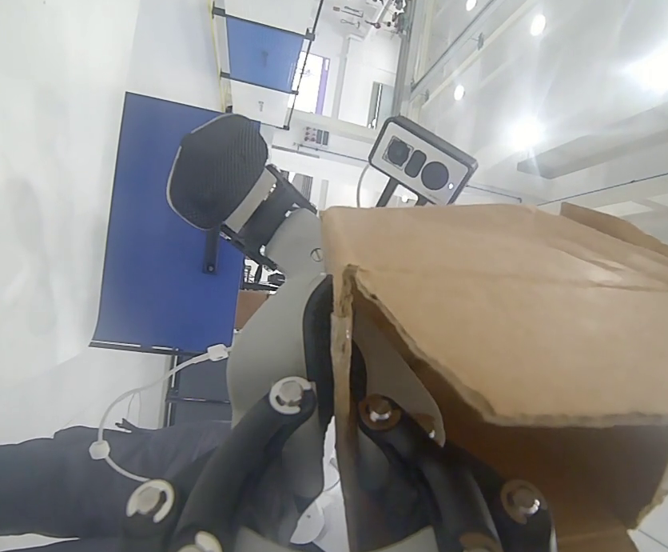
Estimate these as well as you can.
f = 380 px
Q1. Camera-to-point column 340, row 147 range (meters)? Digits only.
A1. 6.08

Q2. Between point column 49, row 22 and point column 659, row 134, which is at greater depth?
A2. point column 659, row 134

Q3. Work out which of point column 0, row 366 and point column 71, row 235 is closer to the camera.
A3. point column 0, row 366

Q4. How far away does point column 538, row 1 sit from the point where this was shot (meters)? Digits only.
A4. 4.51

Q5. Depth of point column 264, row 26 from the viewer (meters)? Digits only.
A5. 4.26

Q6. Point column 264, row 26 and point column 659, row 134: distance (meters)? Digits only.
A6. 4.56

